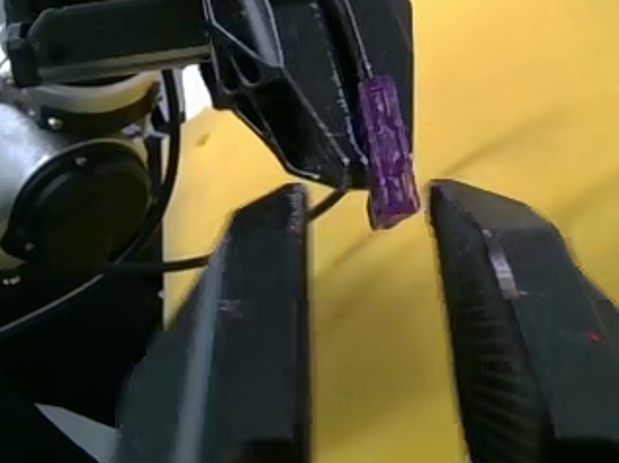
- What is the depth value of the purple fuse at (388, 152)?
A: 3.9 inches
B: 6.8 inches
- A: 3.9 inches
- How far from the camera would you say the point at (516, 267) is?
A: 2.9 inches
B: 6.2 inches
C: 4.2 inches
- A: 2.9 inches
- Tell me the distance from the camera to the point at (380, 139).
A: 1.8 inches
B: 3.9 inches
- B: 3.9 inches
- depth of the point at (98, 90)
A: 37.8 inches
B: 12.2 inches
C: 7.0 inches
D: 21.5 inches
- B: 12.2 inches
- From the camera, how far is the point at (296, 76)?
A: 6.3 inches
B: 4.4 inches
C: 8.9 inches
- B: 4.4 inches
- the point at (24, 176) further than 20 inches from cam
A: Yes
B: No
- B: No
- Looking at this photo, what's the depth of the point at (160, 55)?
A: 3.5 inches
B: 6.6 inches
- B: 6.6 inches
